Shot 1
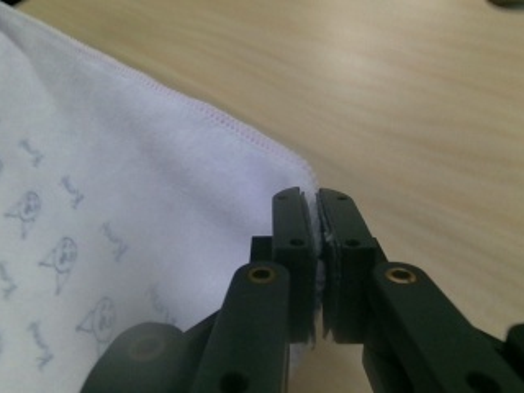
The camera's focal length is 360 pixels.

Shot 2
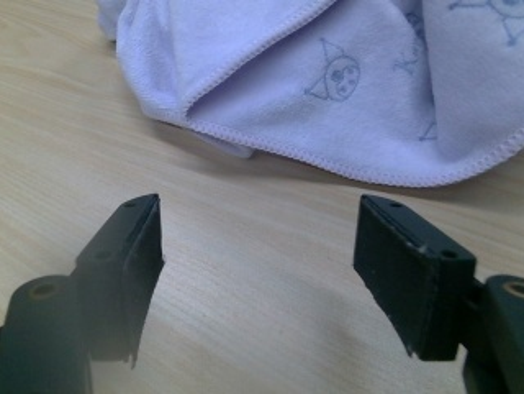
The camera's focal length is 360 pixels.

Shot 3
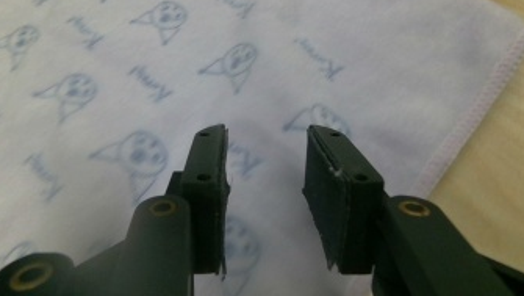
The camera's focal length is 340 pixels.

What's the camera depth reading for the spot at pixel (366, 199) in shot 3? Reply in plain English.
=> About 7.6 centimeters from the camera.
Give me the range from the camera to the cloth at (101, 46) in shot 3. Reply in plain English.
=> Depth: 16.4 centimeters.
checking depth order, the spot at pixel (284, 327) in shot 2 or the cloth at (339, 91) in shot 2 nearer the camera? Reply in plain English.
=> The spot at pixel (284, 327) in shot 2.
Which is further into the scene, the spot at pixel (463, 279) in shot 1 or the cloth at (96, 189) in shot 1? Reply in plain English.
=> The cloth at (96, 189) in shot 1 is the more distant one.
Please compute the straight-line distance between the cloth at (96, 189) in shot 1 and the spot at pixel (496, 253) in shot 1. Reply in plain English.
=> Approximately 20.2 centimeters.
